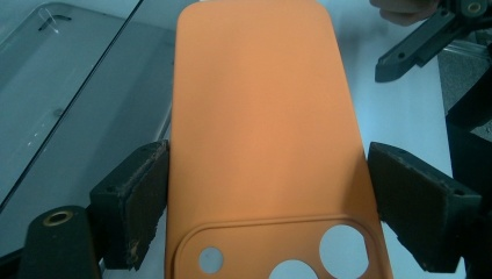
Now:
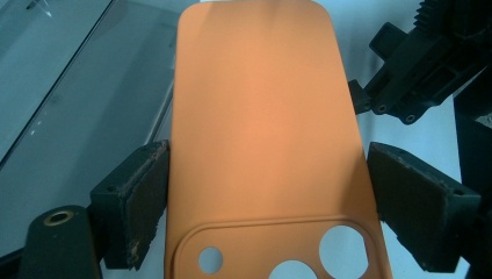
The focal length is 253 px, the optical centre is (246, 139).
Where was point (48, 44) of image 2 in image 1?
[58, 62]
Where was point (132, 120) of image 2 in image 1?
[138, 132]
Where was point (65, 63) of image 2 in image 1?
[74, 79]
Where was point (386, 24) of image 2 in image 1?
moved
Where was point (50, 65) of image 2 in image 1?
[60, 82]
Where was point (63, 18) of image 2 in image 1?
[72, 37]
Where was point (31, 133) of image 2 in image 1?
[42, 145]
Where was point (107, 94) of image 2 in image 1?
[113, 108]
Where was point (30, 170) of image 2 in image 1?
[41, 181]
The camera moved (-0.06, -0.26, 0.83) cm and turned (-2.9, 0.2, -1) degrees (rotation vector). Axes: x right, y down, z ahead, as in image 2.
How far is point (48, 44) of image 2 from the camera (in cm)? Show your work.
In image 1: (58, 62)
Lens distortion: small
With the camera's turn undone = (58, 62) rotated by (2.9, -0.2, 1) degrees = (55, 44)
Shift in x = 55 - 48 = 7 px, too small to triangulate
Depth ≈ 20.1 cm
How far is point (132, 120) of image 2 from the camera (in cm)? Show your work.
In image 1: (138, 132)
Lens distortion: small
With the camera's turn undone = (138, 132) rotated by (2.9, -0.2, 1) degrees = (137, 117)
Shift in x = 137 - 132 = 5 px, too small to triangulate
Depth ≈ 18.3 cm
